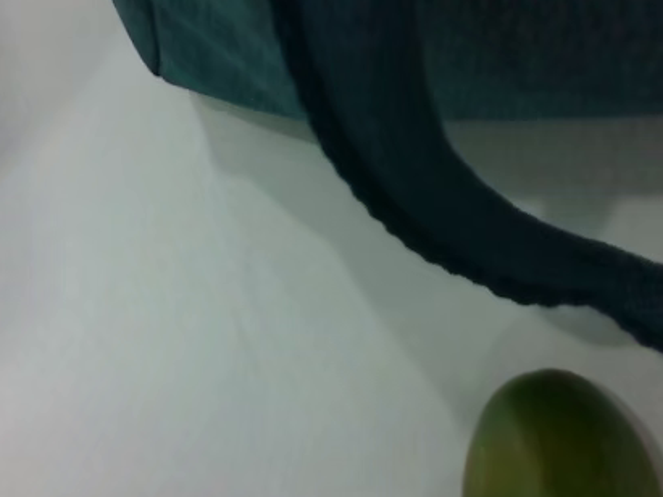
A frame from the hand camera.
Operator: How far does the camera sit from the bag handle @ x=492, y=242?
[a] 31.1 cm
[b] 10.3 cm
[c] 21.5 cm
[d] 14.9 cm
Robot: d
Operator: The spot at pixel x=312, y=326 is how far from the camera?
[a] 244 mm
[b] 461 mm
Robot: a
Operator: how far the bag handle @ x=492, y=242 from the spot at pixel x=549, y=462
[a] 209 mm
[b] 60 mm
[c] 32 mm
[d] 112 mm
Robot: b
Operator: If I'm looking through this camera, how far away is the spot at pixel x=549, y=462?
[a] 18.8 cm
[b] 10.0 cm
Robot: a
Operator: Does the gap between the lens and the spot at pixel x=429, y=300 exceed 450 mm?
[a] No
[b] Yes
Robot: a
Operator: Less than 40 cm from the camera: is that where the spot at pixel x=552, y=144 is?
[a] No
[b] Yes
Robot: b
